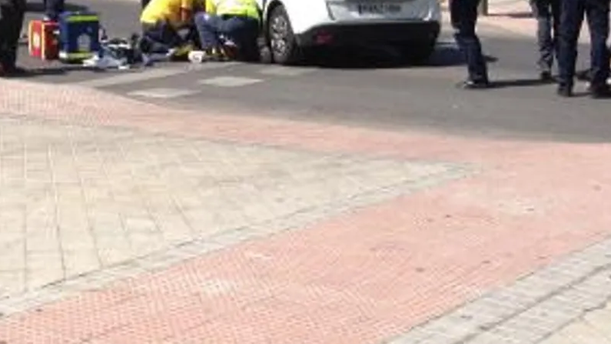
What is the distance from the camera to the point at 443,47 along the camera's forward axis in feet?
55.1

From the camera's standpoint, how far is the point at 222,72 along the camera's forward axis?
1433cm

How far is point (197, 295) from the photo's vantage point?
570 centimetres

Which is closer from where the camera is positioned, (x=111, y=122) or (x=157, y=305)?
(x=157, y=305)

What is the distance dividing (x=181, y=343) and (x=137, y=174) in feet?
10.6

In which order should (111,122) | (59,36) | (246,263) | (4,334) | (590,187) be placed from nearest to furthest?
(4,334), (246,263), (590,187), (111,122), (59,36)

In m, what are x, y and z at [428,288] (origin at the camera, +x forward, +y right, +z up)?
(5.85, 0.53, -0.50)

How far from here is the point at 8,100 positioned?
11354mm

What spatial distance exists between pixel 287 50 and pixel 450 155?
5.89 m

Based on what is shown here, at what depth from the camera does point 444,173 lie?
831cm

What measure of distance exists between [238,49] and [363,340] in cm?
1018

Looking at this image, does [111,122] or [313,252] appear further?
[111,122]

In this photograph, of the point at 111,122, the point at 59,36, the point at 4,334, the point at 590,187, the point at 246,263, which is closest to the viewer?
the point at 4,334

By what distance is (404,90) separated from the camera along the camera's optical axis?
12964 mm

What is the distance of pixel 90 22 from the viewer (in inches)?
593

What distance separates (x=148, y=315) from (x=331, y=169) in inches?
126

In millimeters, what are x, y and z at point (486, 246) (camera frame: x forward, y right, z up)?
(6571, 878, -359)

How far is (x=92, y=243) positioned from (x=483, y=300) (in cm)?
198

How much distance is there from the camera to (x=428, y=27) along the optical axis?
1475 cm

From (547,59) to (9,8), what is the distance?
5431 millimetres

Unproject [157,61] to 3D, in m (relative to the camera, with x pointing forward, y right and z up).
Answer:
(15.17, -1.68, 1.25)

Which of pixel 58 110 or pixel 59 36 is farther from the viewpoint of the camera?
pixel 59 36

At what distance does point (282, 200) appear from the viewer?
7549 millimetres
